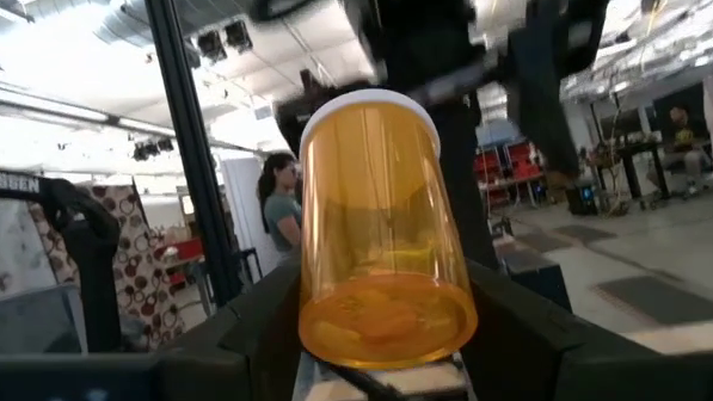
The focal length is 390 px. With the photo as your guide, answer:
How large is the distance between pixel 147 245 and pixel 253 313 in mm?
3142

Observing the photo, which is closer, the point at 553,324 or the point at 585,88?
the point at 553,324

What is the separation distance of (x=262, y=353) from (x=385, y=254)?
3.5 centimetres

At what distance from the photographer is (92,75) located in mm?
2877

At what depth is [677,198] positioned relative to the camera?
17.300 feet

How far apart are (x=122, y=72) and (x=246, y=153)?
1.66 meters

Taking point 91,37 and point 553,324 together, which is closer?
point 553,324

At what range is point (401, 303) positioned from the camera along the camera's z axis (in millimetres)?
85

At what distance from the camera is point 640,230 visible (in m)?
4.31

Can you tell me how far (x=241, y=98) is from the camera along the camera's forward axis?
165.41 inches

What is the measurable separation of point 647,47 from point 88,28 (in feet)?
19.42

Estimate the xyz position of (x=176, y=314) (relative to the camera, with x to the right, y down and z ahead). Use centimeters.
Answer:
(-135.1, 85.3, 284.6)

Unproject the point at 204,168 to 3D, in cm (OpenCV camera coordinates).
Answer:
(-22.3, -4.7, 56.3)

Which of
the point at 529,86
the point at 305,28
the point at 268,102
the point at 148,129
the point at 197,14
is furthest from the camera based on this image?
the point at 268,102

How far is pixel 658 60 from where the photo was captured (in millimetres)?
4860

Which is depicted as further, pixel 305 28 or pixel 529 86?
pixel 305 28

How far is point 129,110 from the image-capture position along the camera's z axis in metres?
3.50

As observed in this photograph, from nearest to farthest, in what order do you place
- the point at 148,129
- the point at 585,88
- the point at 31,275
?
the point at 31,275
the point at 148,129
the point at 585,88

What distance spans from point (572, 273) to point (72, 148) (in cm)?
504.1

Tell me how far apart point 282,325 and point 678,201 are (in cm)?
674.1

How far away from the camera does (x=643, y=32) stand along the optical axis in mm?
4818

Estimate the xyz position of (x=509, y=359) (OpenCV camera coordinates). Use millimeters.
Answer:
(31, 33, 79)

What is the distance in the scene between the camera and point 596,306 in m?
2.77
